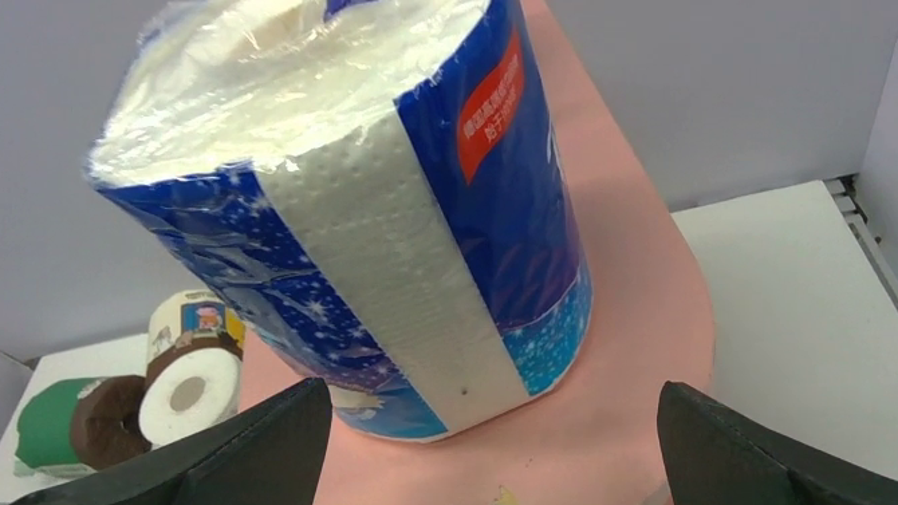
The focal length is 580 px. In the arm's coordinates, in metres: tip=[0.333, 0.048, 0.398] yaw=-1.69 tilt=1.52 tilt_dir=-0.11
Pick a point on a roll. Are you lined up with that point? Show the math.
Roll: at (325, 150)
Where the gripper would land, going straight down: (528, 453)
Error right in the image ≈ -0.009 m
Error up in the image ≈ 0.011 m
Image right, in the arm's axes = (cos(yaw), sin(yaw)) = (cos(-1.69), sin(-1.69)) = (-0.119, -0.993)
Image up, in the arm's axes = (-sin(yaw), cos(yaw)) = (0.993, -0.119)
Move = error right × image right + error up × image up = -0.009 × (-0.119, -0.993) + 0.011 × (0.993, -0.119) = (0.012, 0.008) m
Target = tip + move = (0.333, 0.048) + (0.012, 0.008) = (0.345, 0.056) m
Distance to move = √(0.012² + 0.008²) = 0.014 m
Lined up (within 0.02 m)? 0.014 < 0.02, so yes
